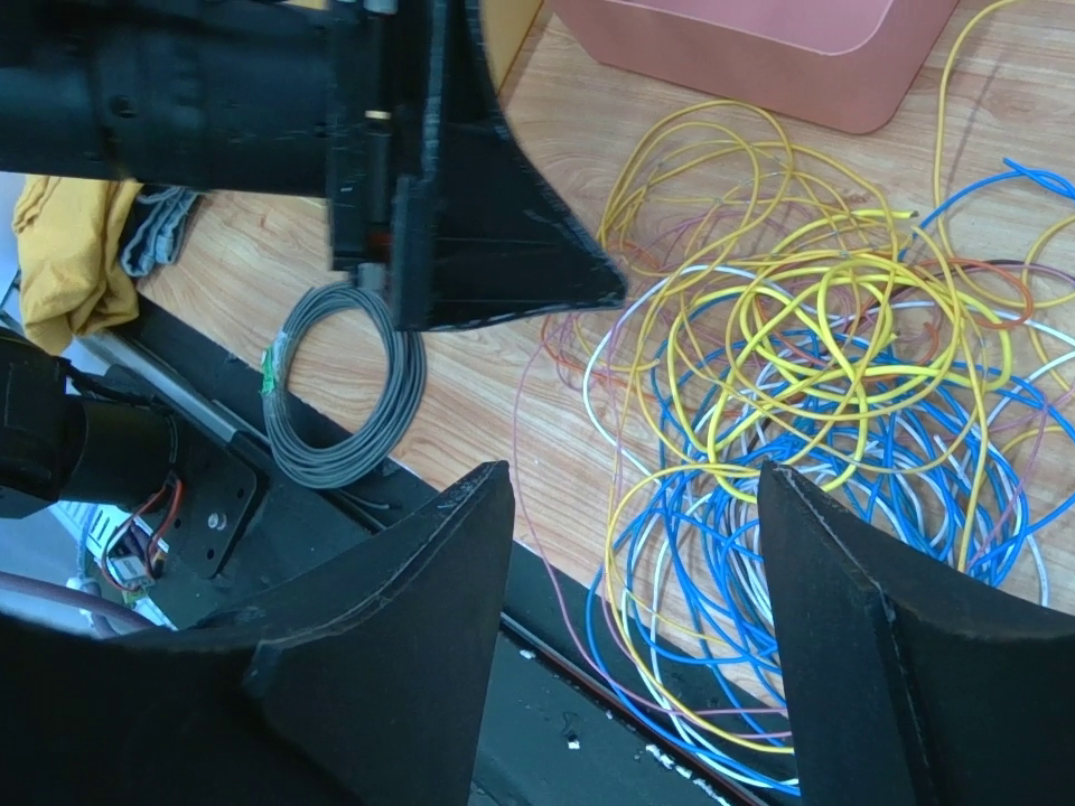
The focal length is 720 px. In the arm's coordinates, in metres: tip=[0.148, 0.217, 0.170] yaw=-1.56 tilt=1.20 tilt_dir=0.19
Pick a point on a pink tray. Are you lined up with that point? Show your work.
Pink tray: pixel (820, 59)
Going straight down, the gripper lands at: (805, 544)
Offset right in the picture ≈ 0.033 m
Offset up in the picture ≈ 0.175 m
Picture right, in the arm's axes = (cos(yaw), sin(yaw)) = (cos(-1.56), sin(-1.56)) = (0.011, -1.000)
Picture up, in the arm's axes = (-sin(yaw), cos(yaw)) = (1.000, 0.011)
Move = offset right × picture right + offset up × picture up = 0.033 × (0.011, -1.000) + 0.175 × (1.000, 0.011) = (0.175, -0.031) m
Goal = tip + move = (0.148, 0.217) + (0.175, -0.031) = (0.323, 0.186) m
Length of the move = √(0.175² + (-0.031)²) = 0.178 m
Lined up (within 0.02 m)? 0.178 ≥ 0.02, so no
